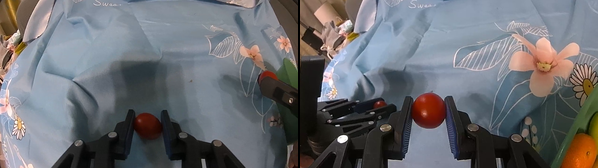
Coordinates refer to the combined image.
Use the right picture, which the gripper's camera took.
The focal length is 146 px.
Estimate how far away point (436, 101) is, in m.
0.108
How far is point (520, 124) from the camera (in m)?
0.104
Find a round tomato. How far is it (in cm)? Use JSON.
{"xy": [428, 110], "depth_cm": 10.3}
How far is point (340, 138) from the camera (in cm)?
6.2
